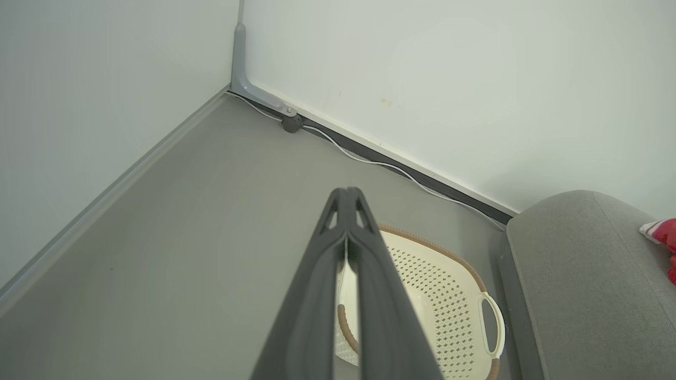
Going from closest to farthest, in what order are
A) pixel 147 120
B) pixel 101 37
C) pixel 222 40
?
pixel 101 37, pixel 147 120, pixel 222 40

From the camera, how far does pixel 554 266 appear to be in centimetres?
49.1

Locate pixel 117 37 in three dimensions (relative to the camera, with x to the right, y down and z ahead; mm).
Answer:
(-268, -178, 299)

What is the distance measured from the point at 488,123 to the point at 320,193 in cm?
44.8

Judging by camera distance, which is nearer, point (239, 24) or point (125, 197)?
point (125, 197)

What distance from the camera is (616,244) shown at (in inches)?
16.73

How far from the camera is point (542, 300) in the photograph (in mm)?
482

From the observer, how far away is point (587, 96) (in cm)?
53.2

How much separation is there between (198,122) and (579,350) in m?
0.865

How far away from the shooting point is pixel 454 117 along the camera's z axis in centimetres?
63.4

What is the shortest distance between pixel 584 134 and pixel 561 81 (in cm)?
16.4

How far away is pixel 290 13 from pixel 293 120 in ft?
0.798

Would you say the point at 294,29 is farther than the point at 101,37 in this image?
Yes

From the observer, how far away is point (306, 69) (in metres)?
0.626

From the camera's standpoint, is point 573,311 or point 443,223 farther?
point 443,223

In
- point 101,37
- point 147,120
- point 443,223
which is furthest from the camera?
point 443,223

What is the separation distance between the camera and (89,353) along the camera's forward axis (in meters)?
0.316

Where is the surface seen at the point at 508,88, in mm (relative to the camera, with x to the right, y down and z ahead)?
(381, -210, 562)

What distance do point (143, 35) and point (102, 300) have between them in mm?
379

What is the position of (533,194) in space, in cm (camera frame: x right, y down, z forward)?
(57.2, 3.4, 73.4)

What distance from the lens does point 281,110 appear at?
0.677m

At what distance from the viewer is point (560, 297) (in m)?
0.454

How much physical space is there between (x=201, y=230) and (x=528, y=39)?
0.730 metres
